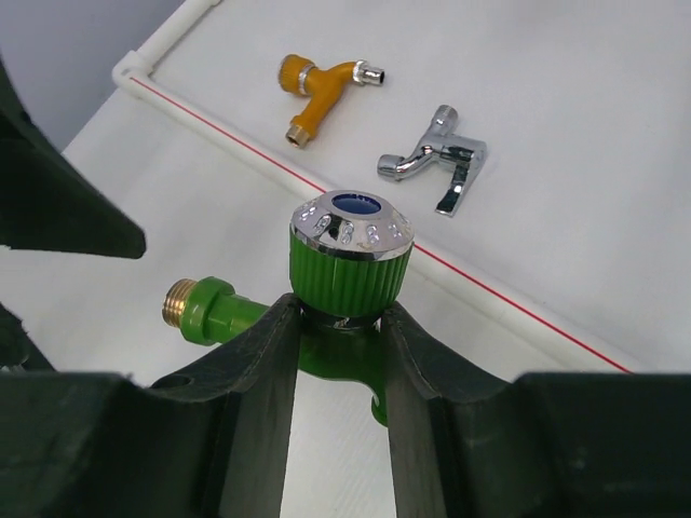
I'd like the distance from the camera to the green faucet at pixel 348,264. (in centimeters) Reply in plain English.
Its depth is about 12.2 cm.
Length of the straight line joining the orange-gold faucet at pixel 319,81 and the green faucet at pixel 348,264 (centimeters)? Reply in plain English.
Around 35.0 cm, point to point.
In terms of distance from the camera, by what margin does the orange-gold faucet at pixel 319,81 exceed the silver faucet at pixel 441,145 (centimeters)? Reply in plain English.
By about 7.1 cm.
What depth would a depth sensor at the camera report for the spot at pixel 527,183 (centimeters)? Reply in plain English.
The camera is 33.7 cm from the spot at pixel 527,183.
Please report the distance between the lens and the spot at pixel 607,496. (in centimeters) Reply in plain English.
Somewhere near 2.8 cm.
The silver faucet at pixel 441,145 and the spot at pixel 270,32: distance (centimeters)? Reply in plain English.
Best guess: 30.4 cm.
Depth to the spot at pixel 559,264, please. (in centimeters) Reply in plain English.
Looks like 30.4 cm.
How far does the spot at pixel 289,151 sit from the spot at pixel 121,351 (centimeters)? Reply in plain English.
Straight line: 25.2 cm.
